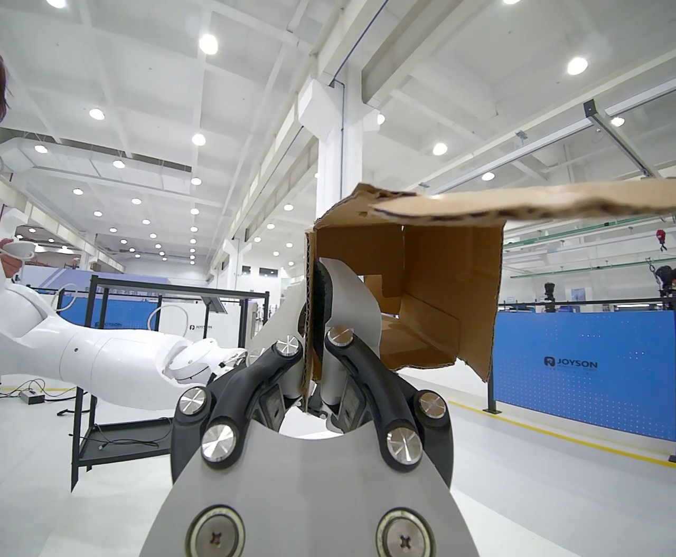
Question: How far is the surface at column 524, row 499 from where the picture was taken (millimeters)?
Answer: ~1263mm

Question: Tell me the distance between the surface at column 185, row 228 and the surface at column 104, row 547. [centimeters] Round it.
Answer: ~614cm

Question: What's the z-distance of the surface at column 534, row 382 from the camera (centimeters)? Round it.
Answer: ~224cm

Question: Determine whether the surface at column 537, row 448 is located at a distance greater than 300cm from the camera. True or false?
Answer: false

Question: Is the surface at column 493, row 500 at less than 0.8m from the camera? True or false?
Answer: false

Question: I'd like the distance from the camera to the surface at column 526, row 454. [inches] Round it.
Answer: ~67in

